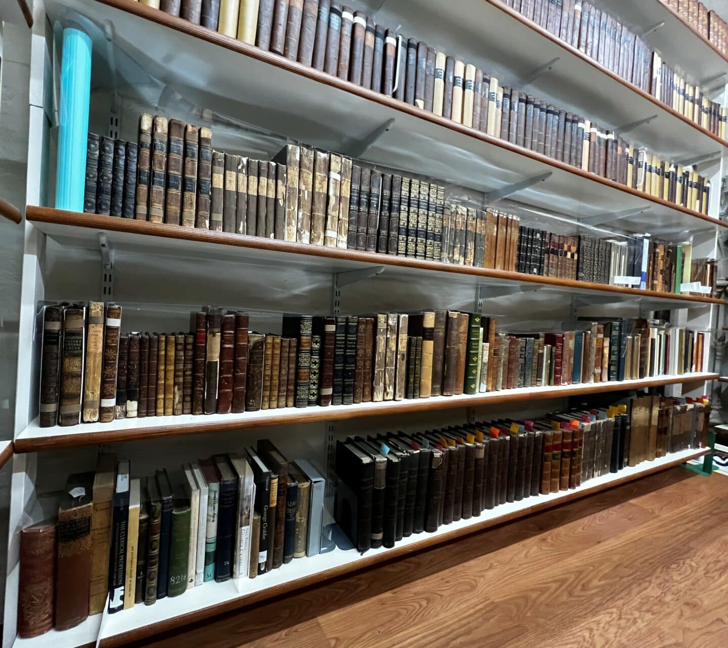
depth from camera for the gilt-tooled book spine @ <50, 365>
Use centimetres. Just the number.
83.9

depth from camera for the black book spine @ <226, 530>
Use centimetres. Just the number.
99.1

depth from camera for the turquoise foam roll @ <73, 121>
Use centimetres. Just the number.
81.3

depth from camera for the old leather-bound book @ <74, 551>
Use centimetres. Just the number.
84.9

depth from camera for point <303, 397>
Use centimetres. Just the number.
106.3

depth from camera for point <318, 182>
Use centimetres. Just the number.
103.3

